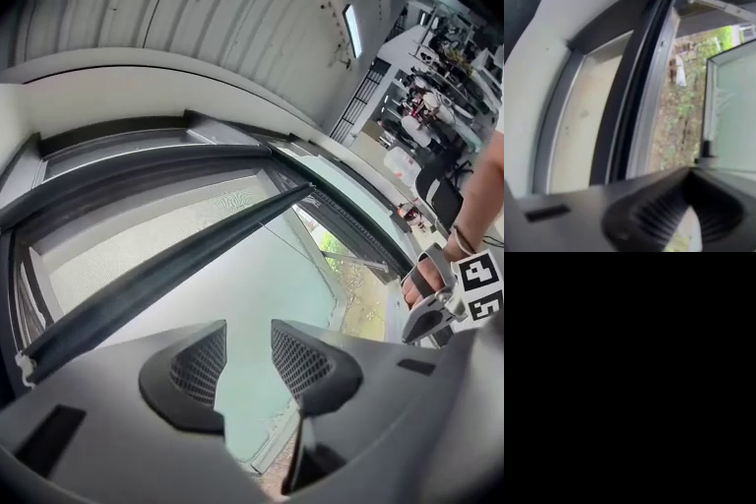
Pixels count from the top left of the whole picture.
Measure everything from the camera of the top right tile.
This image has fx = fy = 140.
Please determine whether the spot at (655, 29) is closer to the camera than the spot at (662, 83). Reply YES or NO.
YES
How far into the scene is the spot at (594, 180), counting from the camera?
Close to 273 millimetres.
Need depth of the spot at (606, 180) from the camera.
Somewhere near 230 millimetres.
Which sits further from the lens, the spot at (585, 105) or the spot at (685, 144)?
That's the spot at (685, 144).
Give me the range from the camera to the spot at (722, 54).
Roughly 381 millimetres from the viewpoint.
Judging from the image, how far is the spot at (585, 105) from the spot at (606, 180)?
About 720 millimetres.
